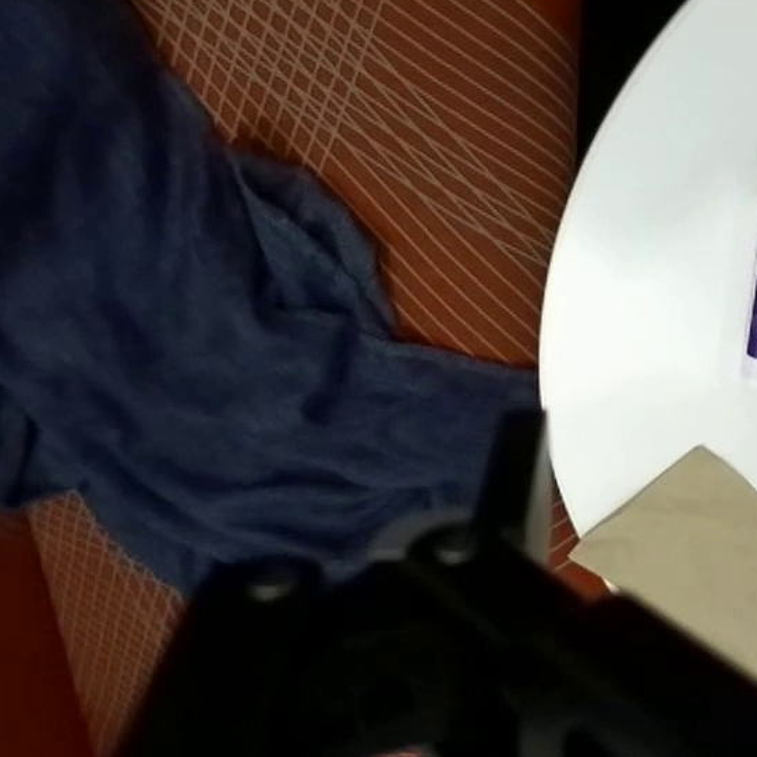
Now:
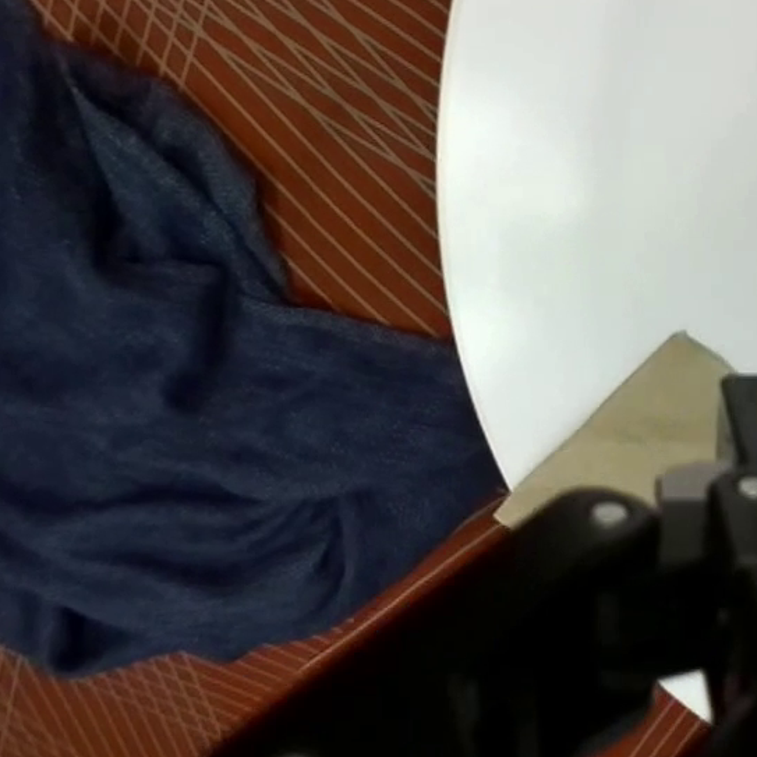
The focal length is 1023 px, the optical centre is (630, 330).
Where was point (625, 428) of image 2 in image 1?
[659, 504]
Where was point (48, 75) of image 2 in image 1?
[219, 168]
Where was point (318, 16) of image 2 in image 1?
[428, 125]
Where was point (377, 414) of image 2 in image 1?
[460, 425]
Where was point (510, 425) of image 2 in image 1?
[579, 498]
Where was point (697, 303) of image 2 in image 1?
[714, 426]
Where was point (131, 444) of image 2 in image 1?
[273, 443]
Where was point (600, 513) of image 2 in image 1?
on the gripper
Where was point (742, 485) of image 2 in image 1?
on the gripper
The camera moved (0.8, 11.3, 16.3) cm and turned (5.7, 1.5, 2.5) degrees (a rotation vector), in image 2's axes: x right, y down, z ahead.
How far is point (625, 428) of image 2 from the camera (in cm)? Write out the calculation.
In image 1: (659, 504)
Lens distortion: small
With the camera's turn undone = (659, 504) rotated by (-5.7, -1.5, -2.5) degrees = (643, 610)
Disparity in y = 610 - 428 = 182 px
Pixels from centre = 610 - 330 = 280 px
Depth = (focal length × move down - pixels from centre × move ahead) / disparity = (1023 × 11.3 - 280 × 16.3) / 182 = (11559.9 - 4564) / 182 = 6995.9 / 182 = 38.4 cm
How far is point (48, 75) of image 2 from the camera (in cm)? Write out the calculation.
In image 1: (219, 168)
Lens distortion: small
With the camera's turn undone = (219, 168) rotated by (-5.7, -1.5, -2.5) degrees = (187, 288)
Disparity in y = 288 - 75 = 213 px
Pixels from centre = 288 - 330 = -42 px
Depth = (focal length × move down - pixels from centre × move ahead) / disparity = (1023 × 11.3 - (-42) × 16.3) / 213 = (11559.9 - (-684.6)) / 213 = 12244.5 / 213 = 57.5 cm
